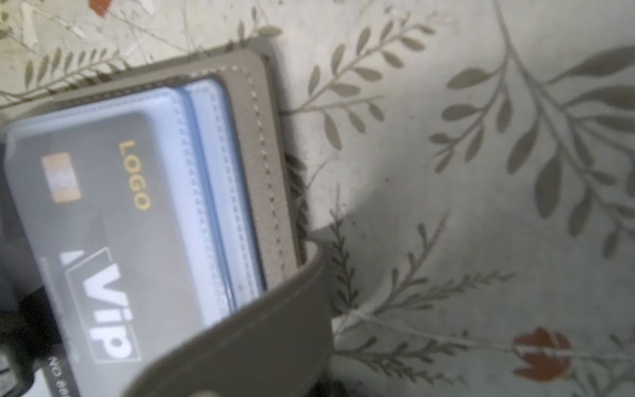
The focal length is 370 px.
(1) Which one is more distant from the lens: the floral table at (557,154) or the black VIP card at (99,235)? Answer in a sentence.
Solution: Depth comparison of the floral table at (557,154) and the black VIP card at (99,235): the farther is the black VIP card.
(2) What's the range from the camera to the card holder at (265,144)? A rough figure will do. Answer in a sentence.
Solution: Seen from the camera, the card holder at (265,144) lies at a depth of 81 mm.
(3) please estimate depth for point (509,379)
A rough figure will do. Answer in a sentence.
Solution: The distance between the camera and point (509,379) comes out to 82 mm.
